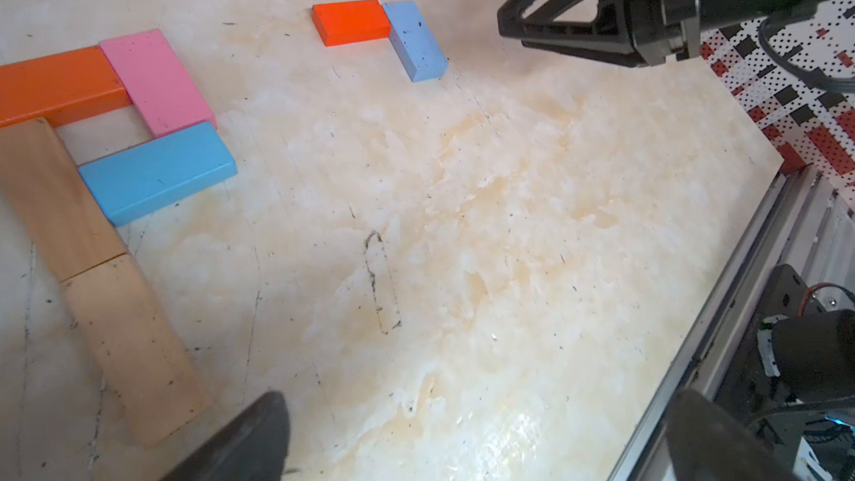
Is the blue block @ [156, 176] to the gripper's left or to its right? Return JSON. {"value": "left"}
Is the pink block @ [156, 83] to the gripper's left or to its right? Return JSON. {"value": "left"}
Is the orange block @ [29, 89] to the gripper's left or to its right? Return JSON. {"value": "left"}
